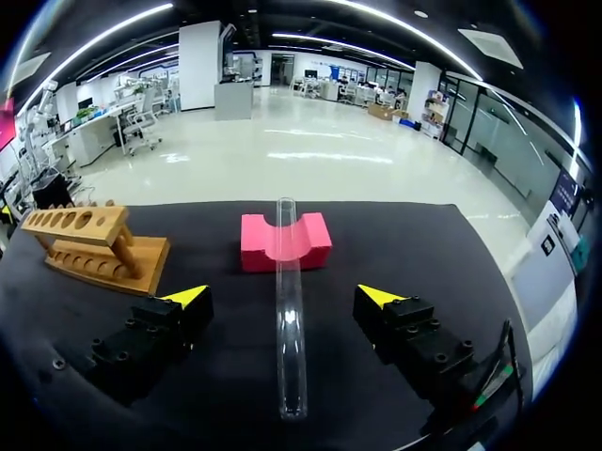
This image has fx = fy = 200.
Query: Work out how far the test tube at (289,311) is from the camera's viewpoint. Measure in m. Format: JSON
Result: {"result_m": 0.151}
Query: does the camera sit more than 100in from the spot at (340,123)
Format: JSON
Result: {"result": true}
